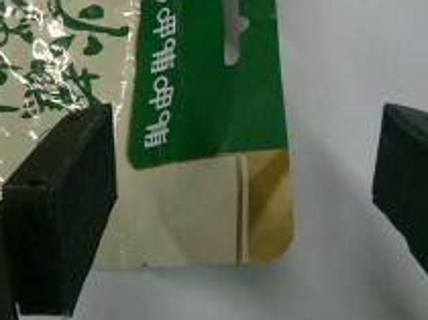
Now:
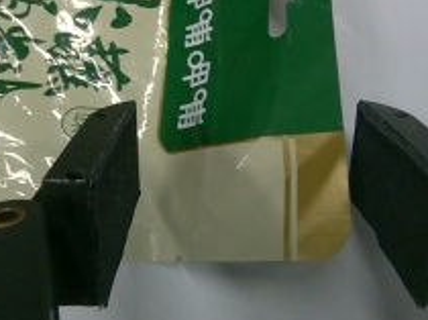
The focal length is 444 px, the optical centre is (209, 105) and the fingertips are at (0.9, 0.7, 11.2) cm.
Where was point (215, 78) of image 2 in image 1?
[177, 101]
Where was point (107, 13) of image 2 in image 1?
[79, 41]
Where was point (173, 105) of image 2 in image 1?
[140, 126]
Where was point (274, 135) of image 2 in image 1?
[228, 152]
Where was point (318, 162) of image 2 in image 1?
[267, 176]
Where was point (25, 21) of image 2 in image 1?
[3, 49]
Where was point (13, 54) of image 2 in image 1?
out of view
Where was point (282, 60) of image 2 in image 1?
[235, 85]
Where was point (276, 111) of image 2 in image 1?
[230, 130]
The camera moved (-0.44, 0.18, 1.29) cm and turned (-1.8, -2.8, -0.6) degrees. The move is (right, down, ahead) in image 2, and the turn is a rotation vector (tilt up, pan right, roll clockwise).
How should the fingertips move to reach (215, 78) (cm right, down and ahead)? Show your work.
Same point in image 1: (177, 101)
Lens distortion: small
Without the rotation = (177, 101) rotated by (1.8, 2.8, 0.6) degrees = (199, 87)
Disparity in x = 199 - 215 = -16 px
Pixels from centre = 199 - 209 = -10 px
Depth = (focal length * move right - pixels from centre * move ahead) / disparity = (444 * (-0.44) - (-10) * 1.29) / (-16) = (-195.36 - (-12.9)) / (-16) = -182.46 / (-16) = 11.4 cm
Right of the camera = (x - centre x) * depth / focal length = (215 - 209) * 11.4 / 444 = 0.2 cm
Down from the camera = (y - centre y) * depth / focal length = (78 - 105) * 11.4 / 444 = -0.7 cm
Offset = (right, down, depth) - fingertips = (0.2, -0.7, 11.4) - (0.9, 0.7, 11.2) = (-0.7, -1.4, 0.2) cm
Is that point where the fingertips would close? maybe
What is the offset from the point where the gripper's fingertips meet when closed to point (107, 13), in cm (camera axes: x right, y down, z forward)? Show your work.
Same point in image 1: (79, 41)
Lens distortion: small
Without the rotation = (79, 41) rotated by (1.8, 2.8, 0.6) degrees = (102, 26)
Disparity in y = 26 - 13 = 13 px
Pixels from centre = 26 - 105 = -79 px
Depth = (focal length * move down - pixels from centre * move ahead) / disparity = (444 * 0.18 - (-79) * 1.29) / 13 = (79.92 - (-101.91)) / 13 = 181.83 / 13 = 14.0 cm
Right of the camera = (x - centre x) * depth / focal length = (107 - 209) * 14.0 / 444 = -3.2 cm
Down from the camera = (y - centre y) * depth / focal length = (13 - 105) * 14.0 / 444 = -2.9 cm
Offset = (right, down, depth) - fingertips = (-3.2, -2.9, 14.0) - (0.9, 0.7, 11.2) = (-4.1, -3.6, 2.8) cm
Is that point where the fingertips would close? no
